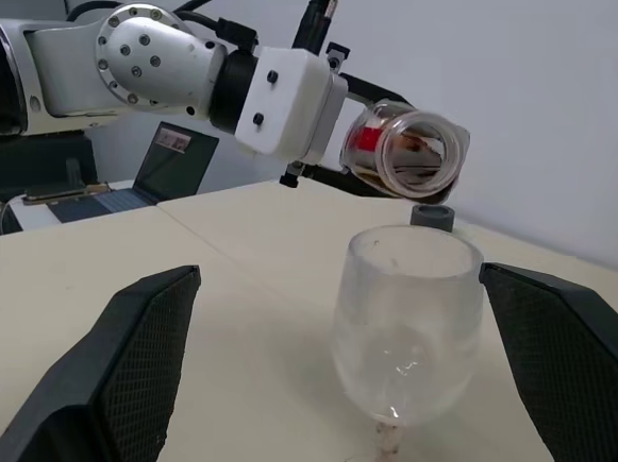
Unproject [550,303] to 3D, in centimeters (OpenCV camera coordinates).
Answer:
(4.4, 1.3, 7.7)

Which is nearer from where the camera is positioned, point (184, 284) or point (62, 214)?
point (184, 284)

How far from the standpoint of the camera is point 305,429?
307mm

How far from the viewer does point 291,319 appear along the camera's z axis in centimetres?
43.1

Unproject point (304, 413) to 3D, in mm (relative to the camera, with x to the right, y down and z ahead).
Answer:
(-3, 142, 321)

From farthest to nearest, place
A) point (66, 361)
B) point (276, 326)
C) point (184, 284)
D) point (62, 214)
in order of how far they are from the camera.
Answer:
point (62, 214)
point (276, 326)
point (184, 284)
point (66, 361)

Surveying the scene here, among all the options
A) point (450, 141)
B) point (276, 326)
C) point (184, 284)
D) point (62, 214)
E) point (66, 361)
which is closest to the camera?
point (66, 361)

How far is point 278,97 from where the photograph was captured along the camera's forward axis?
19.7 centimetres

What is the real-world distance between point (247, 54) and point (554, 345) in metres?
0.219

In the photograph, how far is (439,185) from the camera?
20.1 cm

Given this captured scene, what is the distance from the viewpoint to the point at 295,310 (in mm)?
446

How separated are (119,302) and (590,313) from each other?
0.268ft

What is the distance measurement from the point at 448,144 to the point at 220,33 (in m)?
0.142

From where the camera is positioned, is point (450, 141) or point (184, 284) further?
point (450, 141)

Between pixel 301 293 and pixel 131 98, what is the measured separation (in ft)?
0.969

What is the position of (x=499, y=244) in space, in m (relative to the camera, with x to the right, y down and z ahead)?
(0.281, 0.021, 0.625)

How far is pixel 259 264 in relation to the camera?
1.776ft

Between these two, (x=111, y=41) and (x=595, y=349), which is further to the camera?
(x=111, y=41)

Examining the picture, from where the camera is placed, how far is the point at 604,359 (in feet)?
0.208

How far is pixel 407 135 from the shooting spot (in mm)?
193

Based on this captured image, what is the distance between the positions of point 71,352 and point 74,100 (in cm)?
22.5

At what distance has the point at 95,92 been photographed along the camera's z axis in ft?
0.789

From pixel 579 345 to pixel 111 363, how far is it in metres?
0.074
